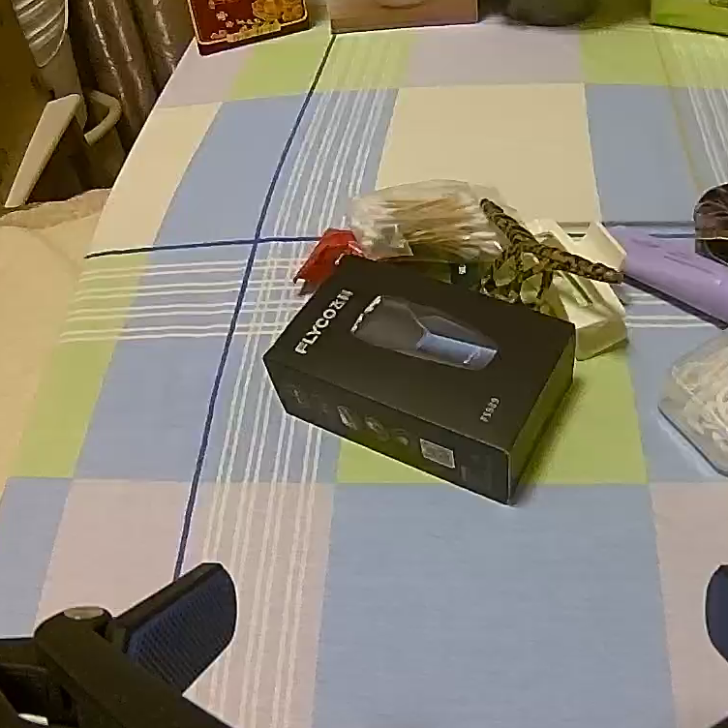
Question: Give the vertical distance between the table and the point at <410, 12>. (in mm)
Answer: It's 19 millimetres up.

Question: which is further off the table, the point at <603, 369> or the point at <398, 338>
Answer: The point at <398, 338> is higher.

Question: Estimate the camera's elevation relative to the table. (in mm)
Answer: The camera is at 296 millimetres.

